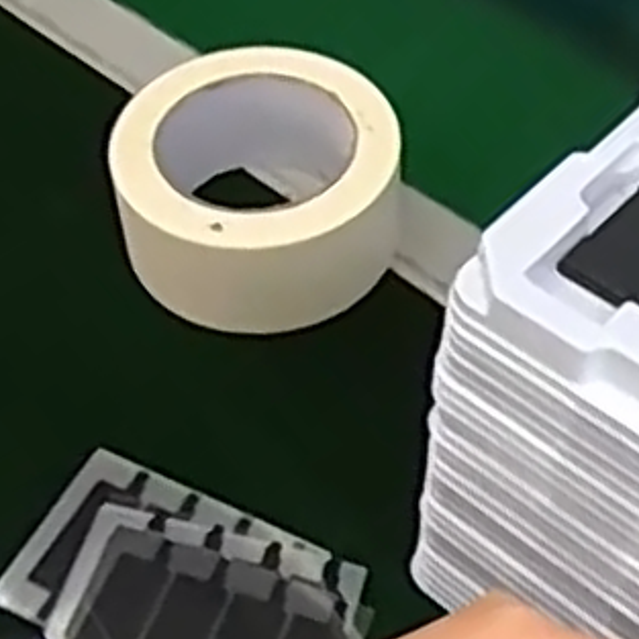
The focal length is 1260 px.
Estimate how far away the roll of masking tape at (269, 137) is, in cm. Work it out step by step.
Edges: (111, 187), (401, 187)
Physical size: about 11.6 cm
Apparent size = 401 - 111 = 290 px
Distance from the camera = focal length * physical size / apparent size = 1260 * 11.6 / 290 = 50.4 cm
